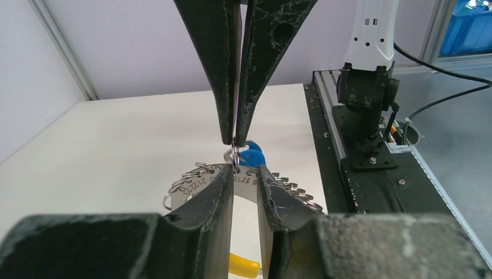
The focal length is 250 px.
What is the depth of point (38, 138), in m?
0.636
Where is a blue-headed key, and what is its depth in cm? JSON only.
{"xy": [253, 156], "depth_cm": 16.0}
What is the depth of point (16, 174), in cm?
52.5
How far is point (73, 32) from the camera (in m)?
0.716
